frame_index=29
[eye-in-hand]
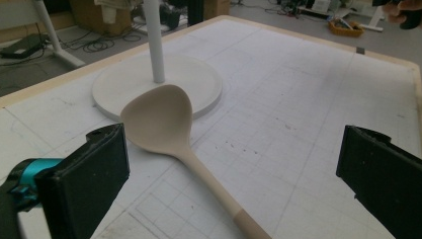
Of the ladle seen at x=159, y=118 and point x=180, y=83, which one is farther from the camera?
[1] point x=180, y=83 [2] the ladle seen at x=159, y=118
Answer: [1]
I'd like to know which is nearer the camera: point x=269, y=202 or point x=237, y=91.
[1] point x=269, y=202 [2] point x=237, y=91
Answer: [1]
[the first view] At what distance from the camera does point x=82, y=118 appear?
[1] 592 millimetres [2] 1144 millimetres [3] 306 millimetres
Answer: [3]
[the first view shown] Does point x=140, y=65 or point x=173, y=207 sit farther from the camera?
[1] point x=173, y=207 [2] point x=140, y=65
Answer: [2]
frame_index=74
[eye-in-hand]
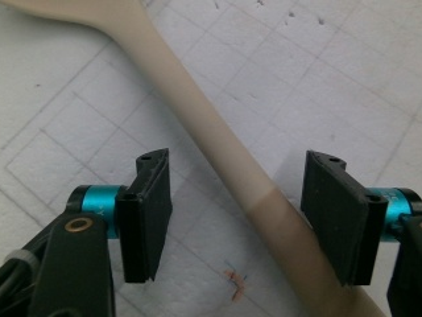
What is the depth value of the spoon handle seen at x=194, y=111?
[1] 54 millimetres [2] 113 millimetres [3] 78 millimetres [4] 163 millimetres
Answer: [2]
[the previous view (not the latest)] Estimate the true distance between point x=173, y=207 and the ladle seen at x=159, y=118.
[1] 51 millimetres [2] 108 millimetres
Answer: [2]
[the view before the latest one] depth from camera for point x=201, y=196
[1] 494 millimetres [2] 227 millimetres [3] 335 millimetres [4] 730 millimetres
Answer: [2]
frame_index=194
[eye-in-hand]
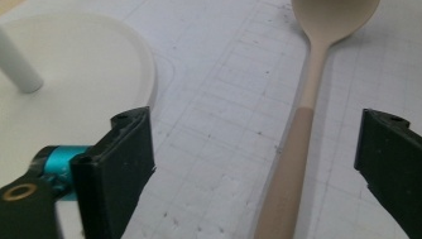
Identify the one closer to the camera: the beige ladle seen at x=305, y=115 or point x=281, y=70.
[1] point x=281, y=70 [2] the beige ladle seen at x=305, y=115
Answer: [2]
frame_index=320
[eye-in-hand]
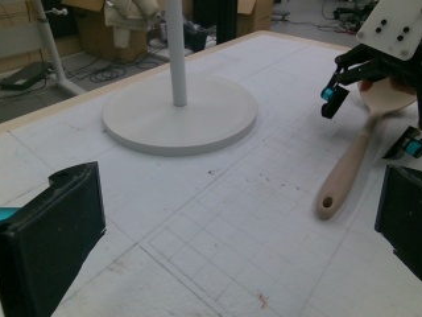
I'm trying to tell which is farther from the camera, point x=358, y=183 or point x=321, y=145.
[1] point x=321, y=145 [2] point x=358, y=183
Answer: [1]
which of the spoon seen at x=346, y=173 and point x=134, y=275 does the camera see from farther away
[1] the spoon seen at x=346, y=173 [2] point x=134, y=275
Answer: [1]
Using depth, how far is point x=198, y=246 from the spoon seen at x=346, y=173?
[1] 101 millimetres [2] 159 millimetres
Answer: [2]
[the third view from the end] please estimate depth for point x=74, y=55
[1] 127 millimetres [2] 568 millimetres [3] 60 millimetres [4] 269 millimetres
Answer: [1]
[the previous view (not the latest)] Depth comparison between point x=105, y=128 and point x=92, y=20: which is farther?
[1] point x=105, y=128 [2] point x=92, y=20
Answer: [2]
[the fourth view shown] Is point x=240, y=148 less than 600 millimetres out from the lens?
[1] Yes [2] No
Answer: [1]
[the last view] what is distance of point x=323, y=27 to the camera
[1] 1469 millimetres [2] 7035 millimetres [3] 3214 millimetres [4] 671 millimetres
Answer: [3]
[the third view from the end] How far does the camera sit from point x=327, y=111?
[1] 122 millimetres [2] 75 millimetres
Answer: [1]
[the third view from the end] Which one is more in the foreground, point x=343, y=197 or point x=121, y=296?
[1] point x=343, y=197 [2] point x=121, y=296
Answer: [1]
